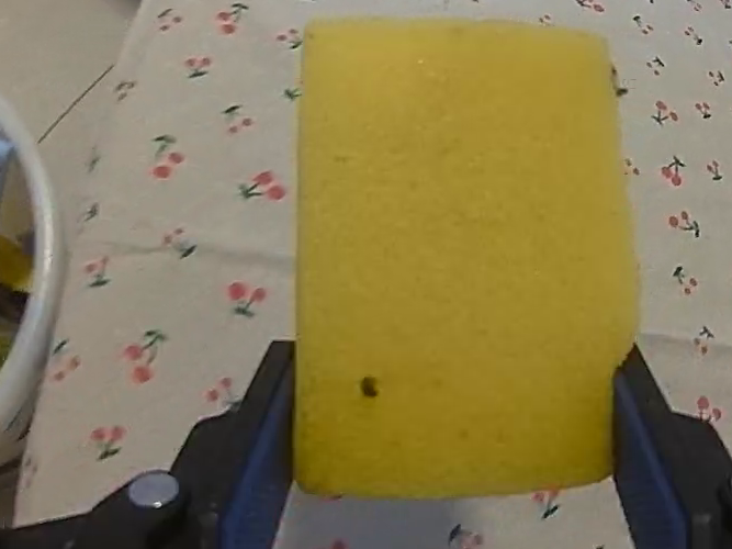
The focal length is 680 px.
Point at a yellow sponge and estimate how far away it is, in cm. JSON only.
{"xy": [463, 235], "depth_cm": 10.8}
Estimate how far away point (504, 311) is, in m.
0.106
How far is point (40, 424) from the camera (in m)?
0.182
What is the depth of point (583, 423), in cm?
10.3
